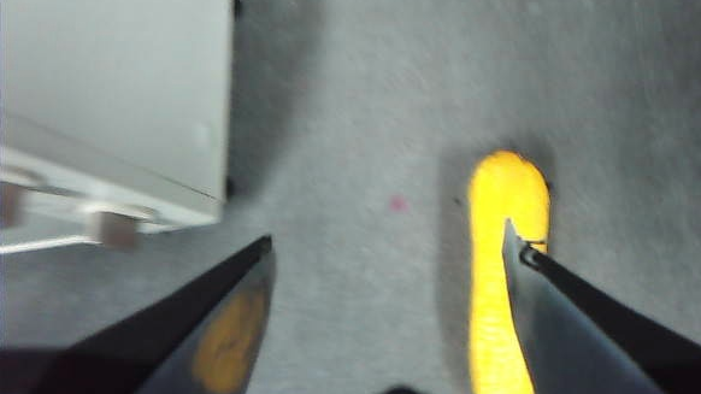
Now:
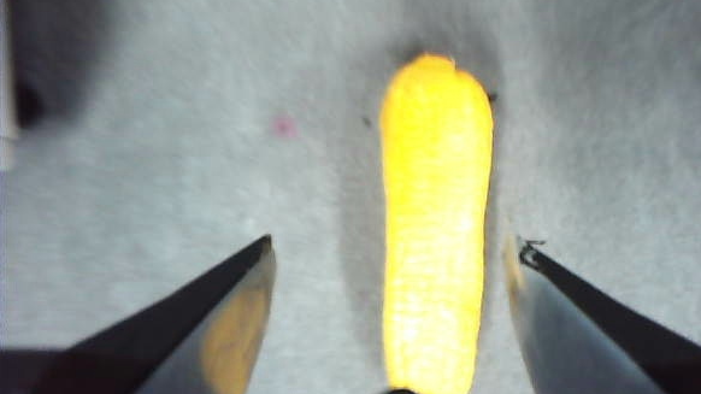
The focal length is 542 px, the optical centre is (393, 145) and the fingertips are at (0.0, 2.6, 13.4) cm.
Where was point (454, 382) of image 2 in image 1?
[518, 393]
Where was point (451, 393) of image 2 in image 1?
out of view
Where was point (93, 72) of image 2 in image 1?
[271, 167]
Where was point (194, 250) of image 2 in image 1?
[328, 291]
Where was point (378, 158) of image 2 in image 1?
[465, 224]
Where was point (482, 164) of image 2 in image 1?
[539, 220]
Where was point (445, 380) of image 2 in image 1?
[510, 391]
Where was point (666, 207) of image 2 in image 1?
[682, 267]
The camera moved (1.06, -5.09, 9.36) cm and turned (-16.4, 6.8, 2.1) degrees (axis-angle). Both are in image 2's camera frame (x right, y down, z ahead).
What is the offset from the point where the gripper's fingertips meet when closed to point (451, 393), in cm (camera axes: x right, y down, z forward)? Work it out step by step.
Match in image 1: out of view, so can't triangulate
Estimated depth ≈ 19.2 cm
Right of the camera = (x − centre x) × depth / focal length = (451 − 393) × 19.2 / 542 = 2.1 cm
Down from the camera = (y − centre y) × depth / focal length = (393 − 145) × 19.2 / 542 = 8.8 cm
From the fingertips = (right, down, depth) − fingertips = (2.1, 8.8, 19.2) − (0.0, 2.6, 13.4) = (2.1, 6.2, 5.8) cm
Would closing now pinch that exact spot? no
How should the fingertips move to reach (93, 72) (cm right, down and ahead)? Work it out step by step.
Match in image 1: (271, 167)
Lens distortion: small
With the camera's turn undone = (271, 167) rotated by (16.4, -6.8, -2.1) degrees = (194, 13)
Disparity in x = 194 − 93 = 101 px
Pixels from centre = 194 − 393 = -199 px
Depth = (focal length × move right − pixels from centre × move ahead) / disparity = (542 × 1.06 − (-199) × 9.36) / 101 = (574.52 − (-1862.64)) / 101 = 2437.16 / 101 = 24.1 cm
Right of the camera = (x − centre x) × depth / focal length = (93 − 393) × 24.1 / 542 = -13.3 cm
Down from the camera = (y − centre y) × depth / focal length = (72 − 145) × 24.1 / 542 = -3.2 cm
From the fingertips = (right, down, depth) − fingertips = (-13.3, -3.2, 24.1) − (0.0, 2.6, 13.4) = (-13.3, -5.8, 10.7) cm
Would closing now pinch that exact spot? no
